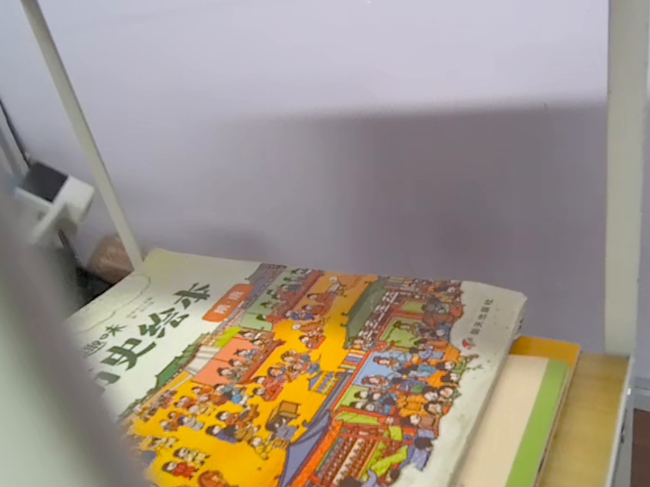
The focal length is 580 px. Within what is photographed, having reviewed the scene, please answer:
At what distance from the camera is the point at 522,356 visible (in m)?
0.227

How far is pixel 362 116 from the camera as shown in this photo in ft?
1.496

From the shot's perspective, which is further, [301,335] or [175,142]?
[175,142]

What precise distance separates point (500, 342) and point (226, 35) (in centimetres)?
35.7

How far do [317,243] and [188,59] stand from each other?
18.9 centimetres

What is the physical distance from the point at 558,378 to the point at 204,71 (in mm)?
402

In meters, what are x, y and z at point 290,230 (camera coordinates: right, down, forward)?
(-0.031, -0.010, 0.544)

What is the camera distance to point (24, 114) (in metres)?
0.692

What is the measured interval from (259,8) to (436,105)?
6.23 inches

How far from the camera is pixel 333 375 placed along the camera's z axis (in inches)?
9.19

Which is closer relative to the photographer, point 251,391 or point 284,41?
point 251,391

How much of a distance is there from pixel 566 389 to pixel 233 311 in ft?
0.512

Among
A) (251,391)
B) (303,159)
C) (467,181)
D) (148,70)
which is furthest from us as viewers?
(148,70)

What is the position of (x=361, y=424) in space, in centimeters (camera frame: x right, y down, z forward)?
(1.4, 6.2, 20.9)

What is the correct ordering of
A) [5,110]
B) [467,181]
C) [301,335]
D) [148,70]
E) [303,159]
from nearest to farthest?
[301,335] < [467,181] < [303,159] < [148,70] < [5,110]

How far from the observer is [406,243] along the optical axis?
48.5 centimetres

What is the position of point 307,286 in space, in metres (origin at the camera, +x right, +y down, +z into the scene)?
(-0.008, 0.021, 0.294)

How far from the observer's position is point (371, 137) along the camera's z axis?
461 mm

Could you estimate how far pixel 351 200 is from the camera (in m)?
0.495

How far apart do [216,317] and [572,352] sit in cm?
16.4

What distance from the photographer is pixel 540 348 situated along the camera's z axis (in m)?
0.230

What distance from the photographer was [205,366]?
10.14 inches
